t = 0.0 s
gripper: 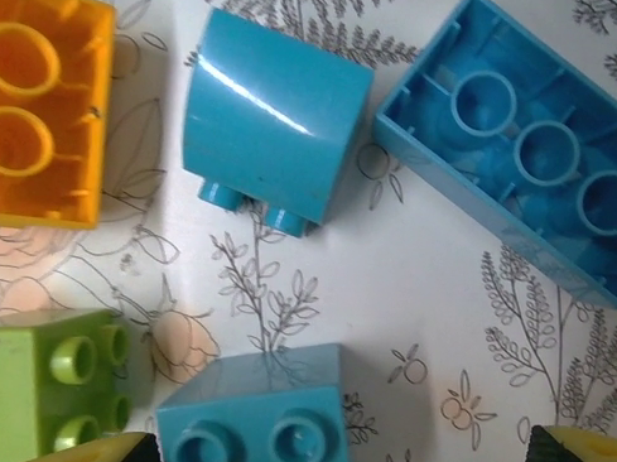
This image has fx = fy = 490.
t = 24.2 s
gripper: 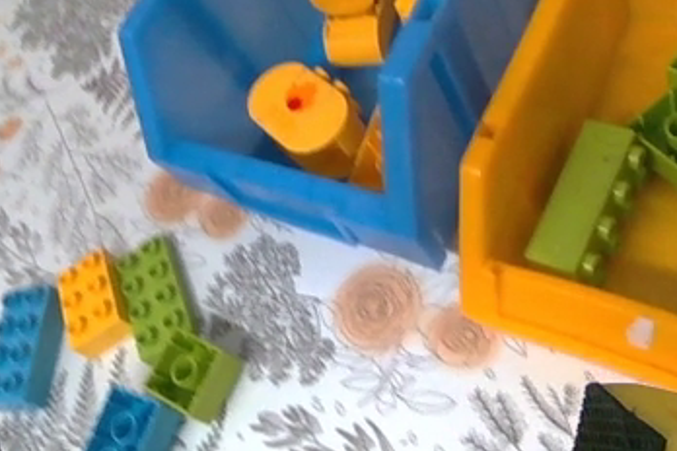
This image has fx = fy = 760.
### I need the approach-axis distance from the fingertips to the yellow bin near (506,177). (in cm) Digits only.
17.5

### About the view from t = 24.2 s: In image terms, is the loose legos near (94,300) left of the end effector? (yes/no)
yes

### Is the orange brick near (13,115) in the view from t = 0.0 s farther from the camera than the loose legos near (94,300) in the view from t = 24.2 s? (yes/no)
no

